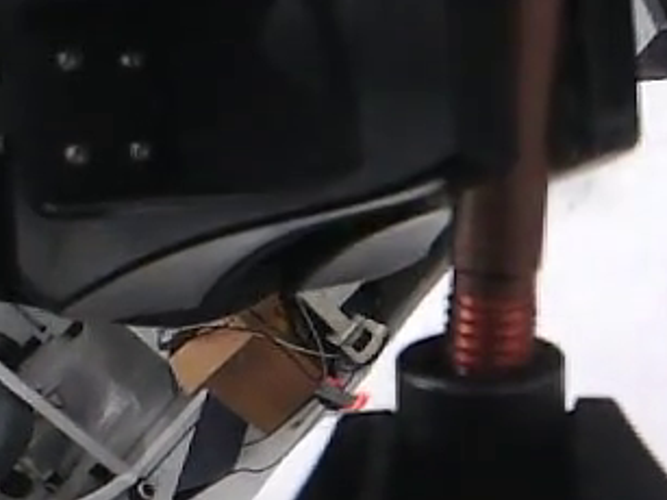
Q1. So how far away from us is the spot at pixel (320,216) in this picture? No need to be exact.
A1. Looks like 13 centimeters.

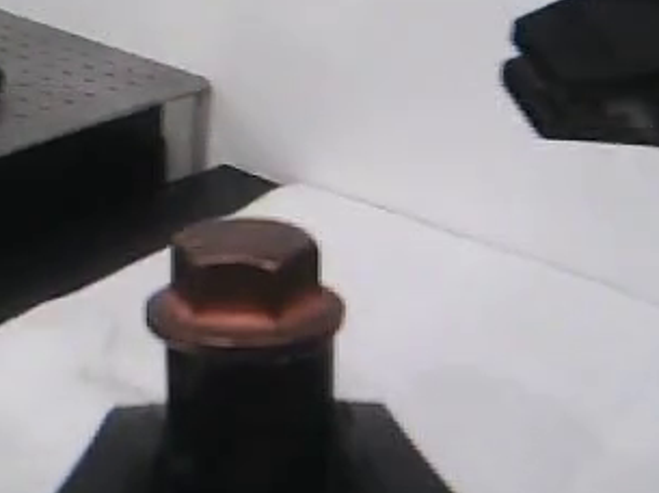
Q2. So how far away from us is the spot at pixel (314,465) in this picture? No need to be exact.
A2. Looks like 11 centimeters.

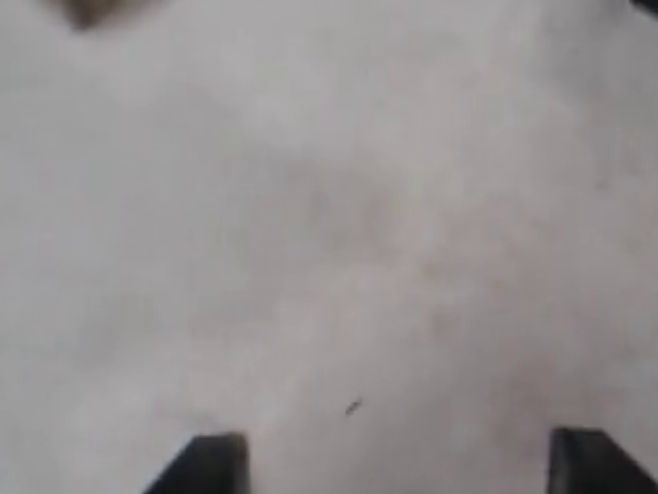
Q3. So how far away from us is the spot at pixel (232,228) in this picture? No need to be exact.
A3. Looks like 28 centimeters.

